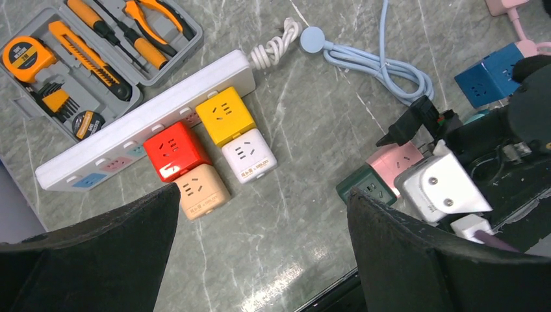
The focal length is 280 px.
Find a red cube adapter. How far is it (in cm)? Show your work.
Position in the image: (175, 149)
Opposite edges: (164, 131), (187, 172)
Apparent size = √((187 − 164)² + (172 − 131)²) = 47 px
Actual size ≈ 6.1 cm
Distance from the camera = focal length × actual size ÷ apparent size = 280 × 6.1 ÷ 47 = 36.3 cm
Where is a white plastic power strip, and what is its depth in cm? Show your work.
Position in the image: (110, 151)
Opposite edges: (45, 189), (250, 66)
Apparent size = √((250 − 45)² + (189 − 66)²) = 239 px
Actual size ≈ 29.7 cm
Distance from the camera = focal length × actual size ÷ apparent size = 280 × 29.7 ÷ 239 = 34.8 cm
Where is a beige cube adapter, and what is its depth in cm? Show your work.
Position in the image: (205, 194)
Opposite edges: (189, 172), (212, 211)
Apparent size = √((212 − 189)² + (211 − 172)²) = 45 px
Actual size ≈ 5.9 cm
Distance from the camera = focal length × actual size ÷ apparent size = 280 × 5.9 ÷ 45 = 36.7 cm
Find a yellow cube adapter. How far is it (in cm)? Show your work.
Position in the image: (224, 115)
Opposite edges: (213, 96), (237, 136)
Apparent size = √((237 − 213)² + (136 − 96)²) = 47 px
Actual size ≈ 6.2 cm
Distance from the camera = focal length × actual size ÷ apparent size = 280 × 6.2 ÷ 47 = 36.9 cm
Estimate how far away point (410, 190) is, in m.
0.22
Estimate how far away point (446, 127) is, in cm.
28.3
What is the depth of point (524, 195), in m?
0.42
